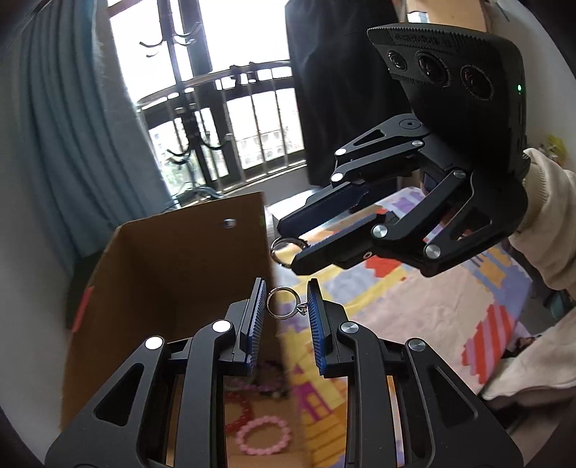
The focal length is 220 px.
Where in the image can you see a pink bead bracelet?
(263, 437)

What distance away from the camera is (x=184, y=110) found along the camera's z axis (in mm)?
509

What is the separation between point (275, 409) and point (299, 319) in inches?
6.34

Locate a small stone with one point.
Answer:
(284, 302)

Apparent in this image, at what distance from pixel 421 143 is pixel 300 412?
1.124 ft

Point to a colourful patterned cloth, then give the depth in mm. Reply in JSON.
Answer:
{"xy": [413, 309], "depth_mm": 335}

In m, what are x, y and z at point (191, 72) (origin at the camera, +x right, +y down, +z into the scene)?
(-0.431, -0.757, 0.759)

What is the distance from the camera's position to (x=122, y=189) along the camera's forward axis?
2.137 ft

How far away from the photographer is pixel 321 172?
3.524 ft

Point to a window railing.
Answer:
(234, 118)

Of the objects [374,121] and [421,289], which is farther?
[374,121]

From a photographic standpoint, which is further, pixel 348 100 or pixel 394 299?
pixel 348 100

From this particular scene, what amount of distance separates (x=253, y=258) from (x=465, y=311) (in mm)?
412

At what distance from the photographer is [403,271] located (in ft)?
1.310

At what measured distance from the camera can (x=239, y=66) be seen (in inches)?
30.66

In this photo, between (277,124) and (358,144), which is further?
(277,124)

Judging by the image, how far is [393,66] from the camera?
0.093 meters

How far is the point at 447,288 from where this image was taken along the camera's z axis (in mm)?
347

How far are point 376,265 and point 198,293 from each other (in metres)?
0.353

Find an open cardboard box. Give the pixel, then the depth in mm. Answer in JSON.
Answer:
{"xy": [187, 259], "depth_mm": 331}

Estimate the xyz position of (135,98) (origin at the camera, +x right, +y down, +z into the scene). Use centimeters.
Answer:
(-64.7, -59.5, 66.8)

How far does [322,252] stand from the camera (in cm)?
11.0
